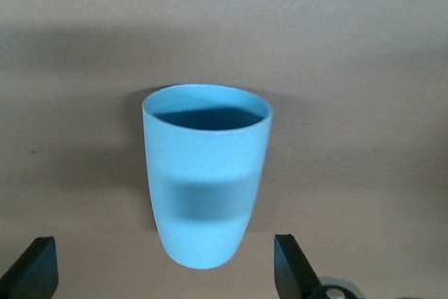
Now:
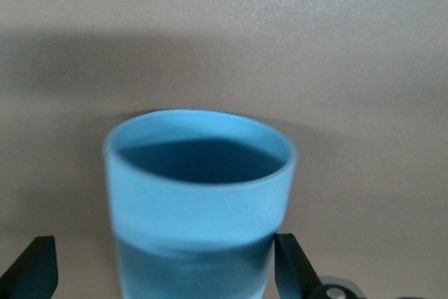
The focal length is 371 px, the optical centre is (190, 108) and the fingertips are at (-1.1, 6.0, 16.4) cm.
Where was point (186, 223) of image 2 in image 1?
[199, 156]
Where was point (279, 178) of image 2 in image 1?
[260, 126]
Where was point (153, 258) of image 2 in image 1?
[178, 183]
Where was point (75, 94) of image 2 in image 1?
[102, 74]
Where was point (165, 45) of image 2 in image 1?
[173, 35]
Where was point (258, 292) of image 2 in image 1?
[249, 209]
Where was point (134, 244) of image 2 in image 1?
[163, 175]
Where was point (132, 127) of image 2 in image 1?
[156, 98]
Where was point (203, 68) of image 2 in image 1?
[204, 51]
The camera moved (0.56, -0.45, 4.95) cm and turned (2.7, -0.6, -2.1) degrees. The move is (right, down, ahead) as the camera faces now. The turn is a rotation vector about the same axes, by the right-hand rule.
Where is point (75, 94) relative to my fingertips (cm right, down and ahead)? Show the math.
In image 1: (102, 74)
Lens distortion: small
Without the rotation = (102, 74) rotated by (-2.7, 0.6, 2.1) degrees = (107, 89)
Disparity in x = 107 − 75 = 32 px
Pixels from centre = 107 − 190 = -83 px
Depth = (focal length × move right − pixels from centre × move ahead) / disparity = (371 × 0.56 − (-83) × 4.95) / 32 = (207.76 − (-410.85)) / 32 = 618.61 / 32 = 19.3 cm
Right of the camera = (x − centre x) × depth / focal length = (75 − 190) × 19.3 / 371 = -6.0 cm
Down from the camera = (y − centre y) × depth / focal length = (94 − 108) × 19.3 / 371 = -0.7 cm
Offset = (right, down, depth) − fingertips = (-6.0, -0.7, 19.3) − (-1.1, 6.0, 16.4) = (-4.9, -6.7, 2.9) cm
If I closed now, would that point be between the fingertips? no
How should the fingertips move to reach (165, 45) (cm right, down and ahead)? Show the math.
In image 1: (173, 35)
Lens distortion: small
Without the rotation = (173, 35) rotated by (-2.7, 0.6, 2.1) degrees = (179, 53)
Disparity in x = 179 − 165 = 14 px
Pixels from centre = 179 − 190 = -11 px
Depth = (focal length × move right − pixels from centre × move ahead) / disparity = (371 × 0.56 − (-11) × 4.95) / 14 = (207.76 − (-54.45)) / 14 = 262.21 / 14 = 18.7 cm
Right of the camera = (x − centre x) × depth / focal length = (165 − 190) × 18.7 / 371 = -1.3 cm
Down from the camera = (y − centre y) × depth / focal length = (45 − 108) × 18.7 / 371 = -3.2 cm
Offset = (right, down, depth) − fingertips = (-1.3, -3.2, 18.7) − (-1.1, 6.0, 16.4) = (-0.2, -9.2, 2.3) cm
If I closed now, would that point be between the fingertips? no
